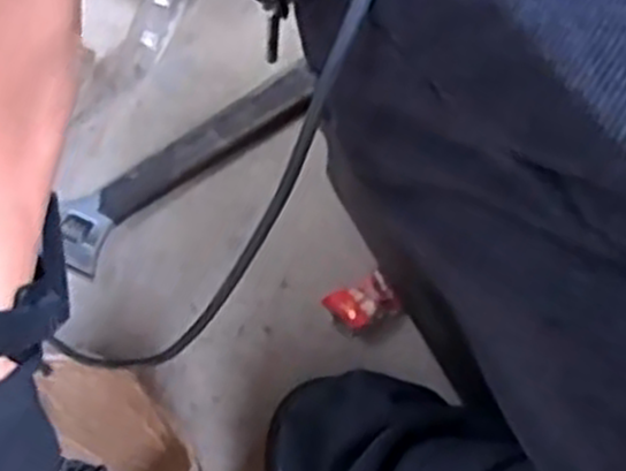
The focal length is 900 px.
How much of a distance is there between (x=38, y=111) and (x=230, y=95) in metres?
0.348

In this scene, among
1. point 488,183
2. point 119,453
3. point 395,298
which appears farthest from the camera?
point 395,298

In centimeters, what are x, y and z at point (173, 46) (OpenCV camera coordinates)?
(-10.8, -14.4, 70.0)

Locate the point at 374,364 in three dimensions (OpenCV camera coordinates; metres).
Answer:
(0.039, 0.083, 0.579)

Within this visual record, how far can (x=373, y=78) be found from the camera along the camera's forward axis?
28.8cm

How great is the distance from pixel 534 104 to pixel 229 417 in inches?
15.62

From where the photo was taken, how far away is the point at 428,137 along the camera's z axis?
26.2 cm

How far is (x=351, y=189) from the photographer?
61.9 cm

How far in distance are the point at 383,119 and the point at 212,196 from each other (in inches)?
14.07

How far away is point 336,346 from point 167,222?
147mm

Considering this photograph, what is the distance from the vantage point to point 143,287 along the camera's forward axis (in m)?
0.597

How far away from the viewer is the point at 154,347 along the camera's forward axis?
1.900 feet

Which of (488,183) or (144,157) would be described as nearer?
(488,183)

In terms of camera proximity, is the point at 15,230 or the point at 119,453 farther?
the point at 119,453

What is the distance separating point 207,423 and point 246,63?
11.13 inches

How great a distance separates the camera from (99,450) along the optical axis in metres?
0.519

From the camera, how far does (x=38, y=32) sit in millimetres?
315

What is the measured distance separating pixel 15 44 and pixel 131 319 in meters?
0.300

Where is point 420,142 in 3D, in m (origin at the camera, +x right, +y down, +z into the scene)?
(0.031, -0.027, 0.270)

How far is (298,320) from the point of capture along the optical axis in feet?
1.928

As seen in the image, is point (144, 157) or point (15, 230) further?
point (144, 157)

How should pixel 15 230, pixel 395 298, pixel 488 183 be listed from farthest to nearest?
pixel 395 298 → pixel 15 230 → pixel 488 183

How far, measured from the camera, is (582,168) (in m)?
0.184
